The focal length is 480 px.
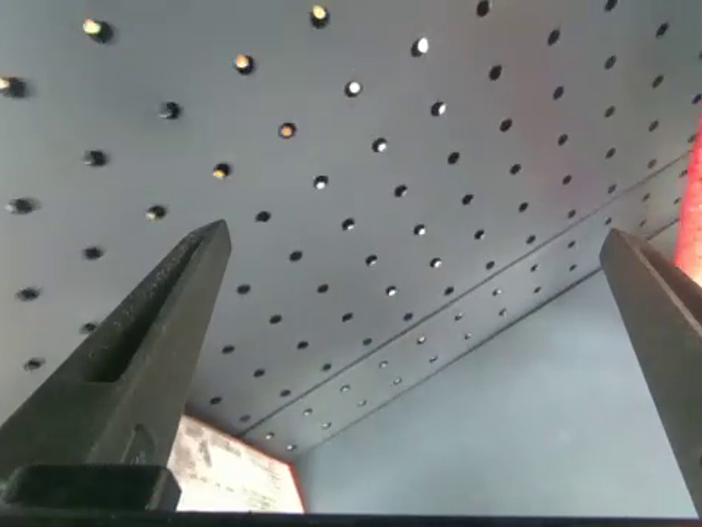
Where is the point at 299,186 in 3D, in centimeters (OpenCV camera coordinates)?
(-1.8, -2.7, 17.1)

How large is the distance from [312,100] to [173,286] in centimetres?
7.8

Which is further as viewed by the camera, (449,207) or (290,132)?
(449,207)

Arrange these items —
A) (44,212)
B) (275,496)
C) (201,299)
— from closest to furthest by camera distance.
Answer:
(201,299) < (44,212) < (275,496)

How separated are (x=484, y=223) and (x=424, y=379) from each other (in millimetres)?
116

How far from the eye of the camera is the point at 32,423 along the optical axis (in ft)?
0.241

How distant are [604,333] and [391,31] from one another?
213 millimetres

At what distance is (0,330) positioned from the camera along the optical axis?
16.3 centimetres

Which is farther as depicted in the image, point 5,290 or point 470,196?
point 470,196

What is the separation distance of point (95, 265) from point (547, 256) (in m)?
0.215

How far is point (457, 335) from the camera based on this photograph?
27.3cm

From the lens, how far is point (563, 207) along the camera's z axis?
0.772 feet

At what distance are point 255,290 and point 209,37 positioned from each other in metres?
0.097

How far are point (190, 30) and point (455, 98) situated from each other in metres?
0.091

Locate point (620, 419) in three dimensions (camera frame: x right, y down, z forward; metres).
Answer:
(0.141, 0.081, 0.239)

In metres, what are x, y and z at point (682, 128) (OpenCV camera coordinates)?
(0.167, -0.068, 0.230)

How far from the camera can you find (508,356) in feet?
0.921

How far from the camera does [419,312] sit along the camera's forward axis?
24.7cm

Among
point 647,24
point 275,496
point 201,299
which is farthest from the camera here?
point 275,496

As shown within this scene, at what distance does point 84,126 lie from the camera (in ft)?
0.432

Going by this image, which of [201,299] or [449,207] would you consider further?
[449,207]

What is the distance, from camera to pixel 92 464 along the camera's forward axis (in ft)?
0.222

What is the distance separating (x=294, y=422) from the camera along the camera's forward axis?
268mm
